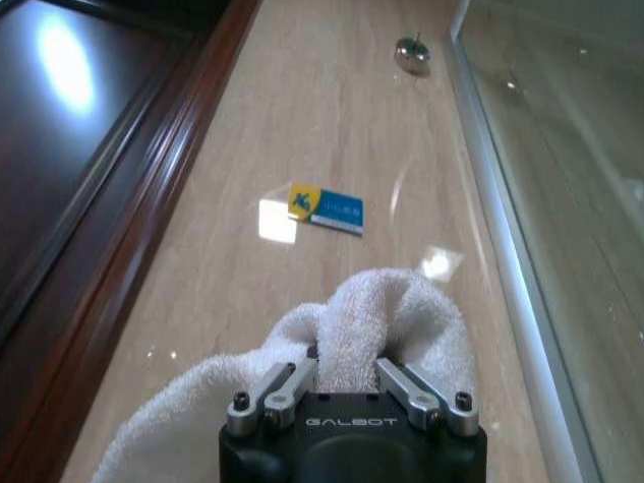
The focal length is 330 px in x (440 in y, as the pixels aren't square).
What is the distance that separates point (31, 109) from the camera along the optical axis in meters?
0.663

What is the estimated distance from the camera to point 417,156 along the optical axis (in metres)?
0.660

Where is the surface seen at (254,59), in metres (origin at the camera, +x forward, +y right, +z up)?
(0.709, -0.143, 0.291)

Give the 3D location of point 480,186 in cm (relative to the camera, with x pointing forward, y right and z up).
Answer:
(64.6, 31.0, 8.1)

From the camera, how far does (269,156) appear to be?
569 mm

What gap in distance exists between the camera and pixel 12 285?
48.5cm

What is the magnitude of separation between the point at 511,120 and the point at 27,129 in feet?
3.270

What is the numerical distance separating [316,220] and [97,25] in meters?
0.764

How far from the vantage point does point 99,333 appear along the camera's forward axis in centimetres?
36.8

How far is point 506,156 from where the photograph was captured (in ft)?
2.241

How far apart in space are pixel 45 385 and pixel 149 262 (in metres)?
0.142

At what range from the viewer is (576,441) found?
40.8cm

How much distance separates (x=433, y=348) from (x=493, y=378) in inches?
12.14

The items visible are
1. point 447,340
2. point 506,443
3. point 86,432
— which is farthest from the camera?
point 506,443

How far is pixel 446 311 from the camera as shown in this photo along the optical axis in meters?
0.196

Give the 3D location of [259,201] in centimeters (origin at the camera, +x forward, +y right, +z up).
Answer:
(51.6, -9.6, 4.6)

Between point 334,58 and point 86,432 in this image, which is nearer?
point 86,432

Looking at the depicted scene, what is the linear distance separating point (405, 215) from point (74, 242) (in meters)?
0.538

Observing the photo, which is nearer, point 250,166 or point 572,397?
point 572,397

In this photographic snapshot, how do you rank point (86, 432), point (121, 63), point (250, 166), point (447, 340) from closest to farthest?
point (447, 340), point (86, 432), point (250, 166), point (121, 63)

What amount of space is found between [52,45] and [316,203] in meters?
0.732

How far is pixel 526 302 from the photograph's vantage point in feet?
1.695

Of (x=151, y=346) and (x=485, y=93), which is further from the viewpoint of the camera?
(x=485, y=93)
